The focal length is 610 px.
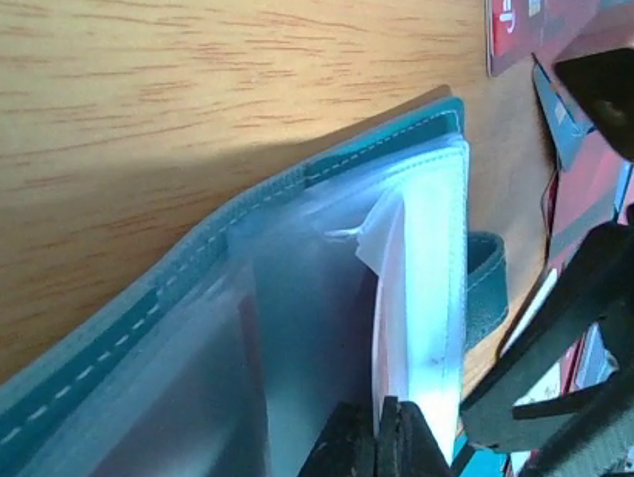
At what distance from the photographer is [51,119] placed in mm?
73

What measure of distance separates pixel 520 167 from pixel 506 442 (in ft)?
0.29

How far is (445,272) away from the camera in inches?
5.24

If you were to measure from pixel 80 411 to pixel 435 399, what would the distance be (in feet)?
0.28

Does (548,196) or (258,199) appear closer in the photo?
(258,199)

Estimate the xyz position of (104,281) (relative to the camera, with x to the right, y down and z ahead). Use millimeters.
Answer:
(-28, 6, 84)

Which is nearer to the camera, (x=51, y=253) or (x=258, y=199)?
(x=51, y=253)

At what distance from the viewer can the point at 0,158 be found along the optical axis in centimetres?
7.0

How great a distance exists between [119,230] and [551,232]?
192 mm

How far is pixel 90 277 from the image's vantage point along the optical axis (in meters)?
0.08

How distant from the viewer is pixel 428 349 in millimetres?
135

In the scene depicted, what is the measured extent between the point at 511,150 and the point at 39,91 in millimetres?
148

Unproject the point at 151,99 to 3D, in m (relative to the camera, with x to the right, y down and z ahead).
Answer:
(-0.022, -0.019, 0.083)

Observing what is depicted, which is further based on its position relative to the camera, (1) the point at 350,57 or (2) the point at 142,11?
(1) the point at 350,57

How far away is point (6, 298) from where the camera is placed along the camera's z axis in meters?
0.07

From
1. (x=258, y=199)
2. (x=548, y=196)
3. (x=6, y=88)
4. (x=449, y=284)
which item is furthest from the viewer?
(x=548, y=196)

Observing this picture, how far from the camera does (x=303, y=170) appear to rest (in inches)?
4.23

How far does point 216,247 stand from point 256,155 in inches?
0.69

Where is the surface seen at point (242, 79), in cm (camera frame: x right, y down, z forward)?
(-1.1, -2.5, 9.5)

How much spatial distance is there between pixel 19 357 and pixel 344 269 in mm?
53

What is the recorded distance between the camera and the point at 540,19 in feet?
0.59

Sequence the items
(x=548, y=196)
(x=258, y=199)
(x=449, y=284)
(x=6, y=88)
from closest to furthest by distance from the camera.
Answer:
(x=6, y=88) < (x=258, y=199) < (x=449, y=284) < (x=548, y=196)

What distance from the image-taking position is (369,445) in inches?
3.21
